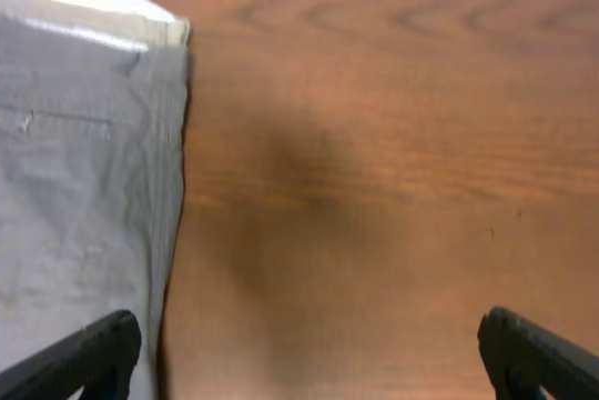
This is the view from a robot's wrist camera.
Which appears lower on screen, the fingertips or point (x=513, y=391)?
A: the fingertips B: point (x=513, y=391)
B: point (x=513, y=391)
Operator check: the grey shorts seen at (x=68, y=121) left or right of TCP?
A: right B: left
B: left
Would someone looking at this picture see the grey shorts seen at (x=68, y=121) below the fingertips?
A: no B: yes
A: no
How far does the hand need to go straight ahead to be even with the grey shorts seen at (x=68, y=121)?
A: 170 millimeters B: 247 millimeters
B: 247 millimeters
